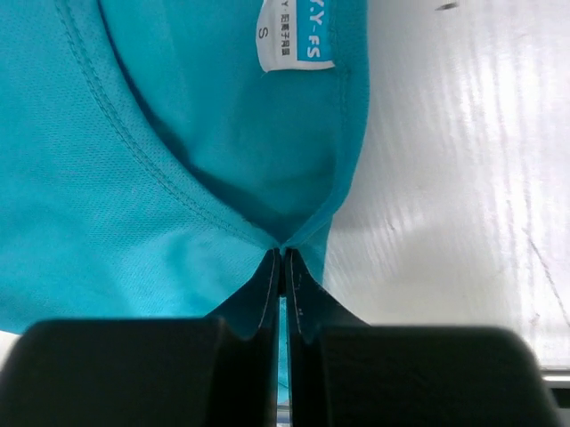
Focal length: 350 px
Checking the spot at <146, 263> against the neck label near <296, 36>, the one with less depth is the neck label near <296, 36>.
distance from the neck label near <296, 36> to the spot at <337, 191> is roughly 5.6 centimeters
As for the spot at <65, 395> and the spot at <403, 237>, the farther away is the spot at <403, 237>.
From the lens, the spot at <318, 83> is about 11.2 centimeters away.
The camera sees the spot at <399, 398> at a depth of 2.9 centimeters.
